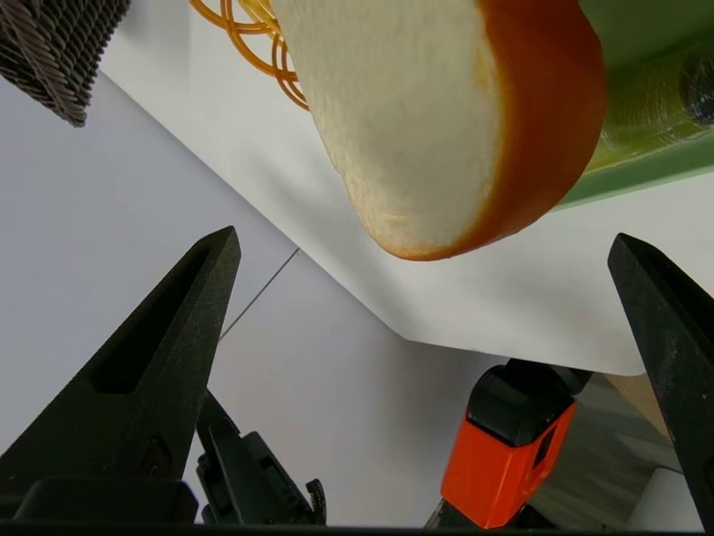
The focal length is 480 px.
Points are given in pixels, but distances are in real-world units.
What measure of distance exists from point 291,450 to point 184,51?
19.62 inches

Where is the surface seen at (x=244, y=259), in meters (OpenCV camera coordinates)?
(-0.149, -0.011, 0.652)

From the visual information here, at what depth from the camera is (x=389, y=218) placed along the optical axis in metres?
0.133

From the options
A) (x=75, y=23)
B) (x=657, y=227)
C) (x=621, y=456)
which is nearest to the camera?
(x=657, y=227)

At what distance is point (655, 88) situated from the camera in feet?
0.412

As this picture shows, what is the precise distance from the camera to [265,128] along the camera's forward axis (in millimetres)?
410

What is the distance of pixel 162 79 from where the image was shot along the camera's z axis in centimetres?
48.7

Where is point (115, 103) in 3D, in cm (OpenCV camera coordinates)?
(-29.7, -20.3, 61.0)

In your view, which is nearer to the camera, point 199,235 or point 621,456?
point 199,235

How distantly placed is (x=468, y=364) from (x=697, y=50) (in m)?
0.683

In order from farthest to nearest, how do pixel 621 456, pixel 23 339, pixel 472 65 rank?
pixel 621 456 → pixel 23 339 → pixel 472 65

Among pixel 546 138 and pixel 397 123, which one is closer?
pixel 546 138

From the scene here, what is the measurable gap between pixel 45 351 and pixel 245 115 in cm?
37.5

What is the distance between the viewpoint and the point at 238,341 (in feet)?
2.108

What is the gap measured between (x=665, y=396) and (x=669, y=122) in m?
0.077

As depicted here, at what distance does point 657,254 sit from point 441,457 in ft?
2.301

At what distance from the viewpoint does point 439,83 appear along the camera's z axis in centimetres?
8.9

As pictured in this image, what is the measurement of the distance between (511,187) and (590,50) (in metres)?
0.025

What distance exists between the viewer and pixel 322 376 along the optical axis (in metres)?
0.678

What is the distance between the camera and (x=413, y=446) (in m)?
0.720

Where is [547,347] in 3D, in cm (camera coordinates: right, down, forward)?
(15.3, 6.4, 37.8)

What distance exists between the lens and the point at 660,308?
0.091m

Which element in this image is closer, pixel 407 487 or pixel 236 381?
pixel 236 381
